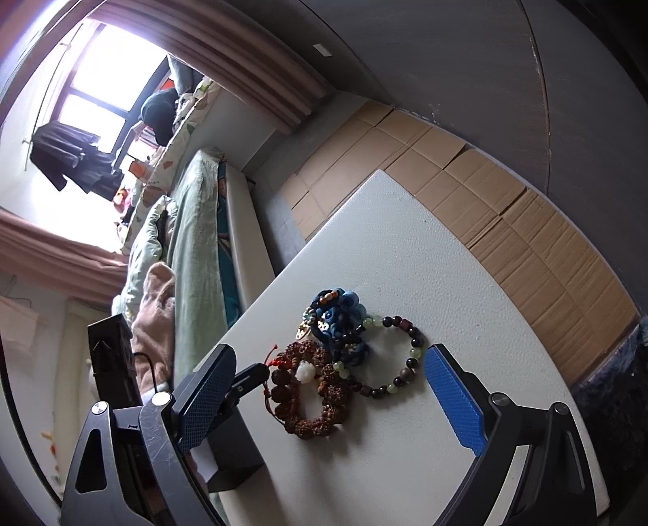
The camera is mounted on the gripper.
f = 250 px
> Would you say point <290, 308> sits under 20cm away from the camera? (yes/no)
no
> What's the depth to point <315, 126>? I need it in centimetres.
about 126.0cm
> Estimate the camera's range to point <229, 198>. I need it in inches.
about 40.4in
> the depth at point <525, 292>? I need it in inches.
about 17.0in
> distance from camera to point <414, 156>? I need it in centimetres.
about 74.7cm
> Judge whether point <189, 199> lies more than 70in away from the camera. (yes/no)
no
